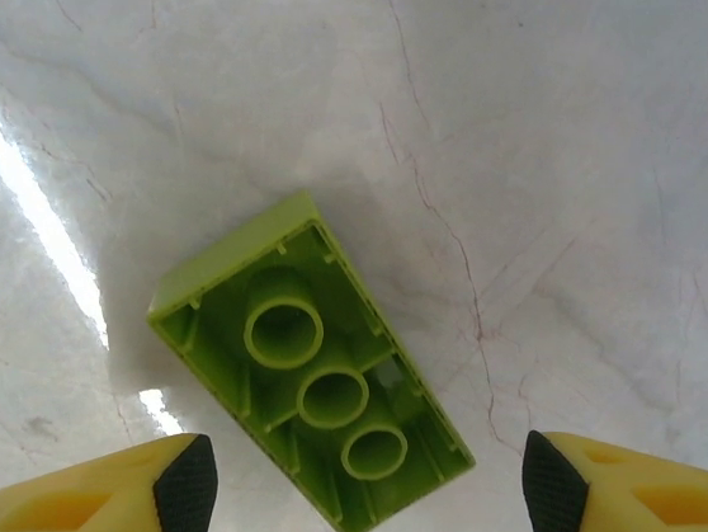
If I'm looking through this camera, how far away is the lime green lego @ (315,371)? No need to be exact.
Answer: 9 centimetres
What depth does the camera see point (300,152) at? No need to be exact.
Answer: 10 centimetres
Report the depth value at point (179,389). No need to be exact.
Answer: 11 centimetres
